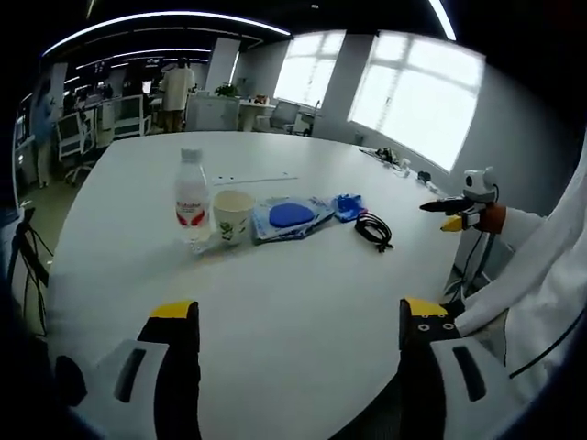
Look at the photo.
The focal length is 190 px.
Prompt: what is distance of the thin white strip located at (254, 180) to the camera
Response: That's 1.8 feet.

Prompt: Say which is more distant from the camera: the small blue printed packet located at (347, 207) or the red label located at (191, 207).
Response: It's the small blue printed packet.

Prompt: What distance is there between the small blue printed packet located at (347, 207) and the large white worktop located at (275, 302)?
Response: It's about 1.2 feet.

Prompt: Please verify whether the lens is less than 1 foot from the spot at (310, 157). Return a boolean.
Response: false

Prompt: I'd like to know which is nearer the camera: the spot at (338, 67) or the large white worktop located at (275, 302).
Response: The large white worktop located at (275, 302), by the look of it.

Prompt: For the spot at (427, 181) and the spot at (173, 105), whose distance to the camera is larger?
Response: The more distant is the spot at (173, 105).

